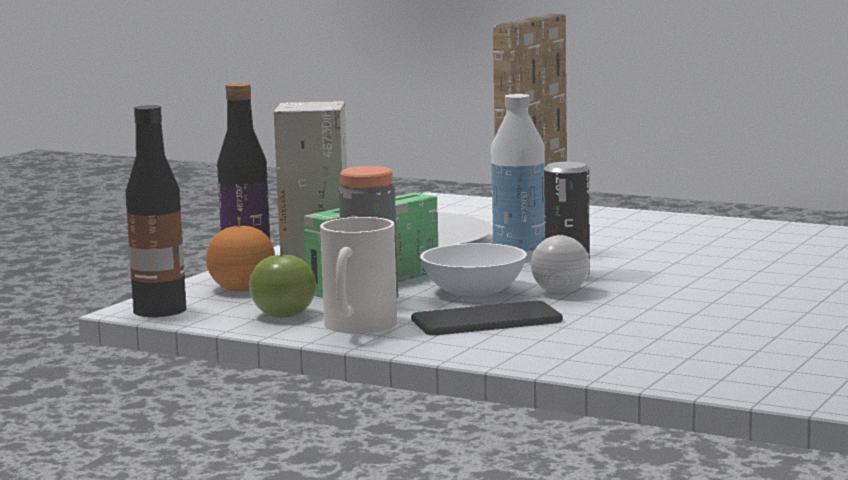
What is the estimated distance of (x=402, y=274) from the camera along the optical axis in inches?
80.48

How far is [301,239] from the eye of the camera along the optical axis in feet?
6.72

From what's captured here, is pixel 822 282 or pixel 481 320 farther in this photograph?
pixel 822 282

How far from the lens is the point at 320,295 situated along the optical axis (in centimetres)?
197.7

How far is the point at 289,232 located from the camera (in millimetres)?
2047

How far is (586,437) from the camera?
12.832ft

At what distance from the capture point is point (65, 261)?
5.80 metres

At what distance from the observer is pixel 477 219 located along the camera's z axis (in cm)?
228.7

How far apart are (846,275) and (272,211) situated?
4.65 m

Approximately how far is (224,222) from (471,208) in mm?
491

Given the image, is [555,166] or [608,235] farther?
[608,235]

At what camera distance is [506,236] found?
2.12 m

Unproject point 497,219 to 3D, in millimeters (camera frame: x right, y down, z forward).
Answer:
(91, -25, 2122)

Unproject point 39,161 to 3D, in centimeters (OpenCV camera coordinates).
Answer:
(-174.1, -35.5, 779.8)

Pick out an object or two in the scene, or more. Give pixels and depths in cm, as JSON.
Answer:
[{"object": "bottle", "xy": [242, 166], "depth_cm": 205.2}, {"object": "mug", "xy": [358, 274], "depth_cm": 181.0}]

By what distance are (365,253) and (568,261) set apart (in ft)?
0.83

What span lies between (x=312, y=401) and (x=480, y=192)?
2687 millimetres

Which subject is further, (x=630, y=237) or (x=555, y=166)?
(x=630, y=237)
